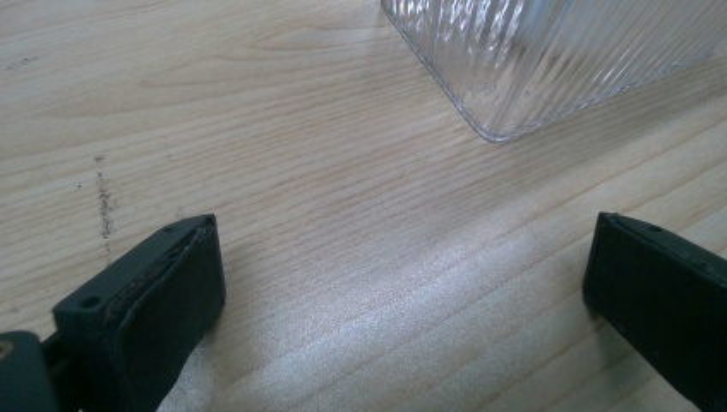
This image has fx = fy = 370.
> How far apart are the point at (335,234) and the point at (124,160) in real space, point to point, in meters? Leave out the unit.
0.071
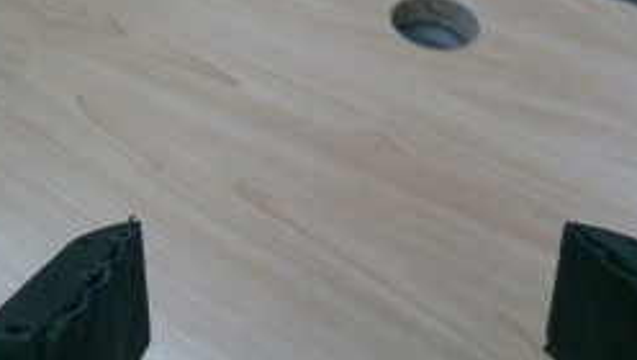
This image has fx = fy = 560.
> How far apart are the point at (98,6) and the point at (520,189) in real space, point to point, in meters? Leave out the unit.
0.237
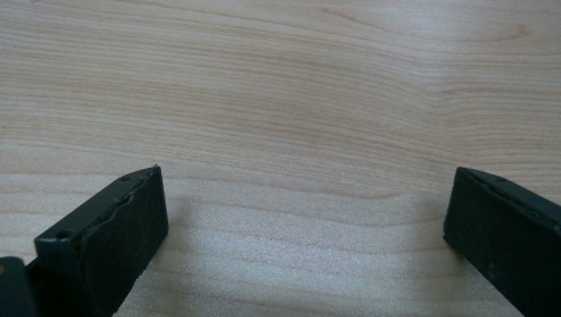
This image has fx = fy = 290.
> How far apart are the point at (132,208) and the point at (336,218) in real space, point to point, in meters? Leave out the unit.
0.063
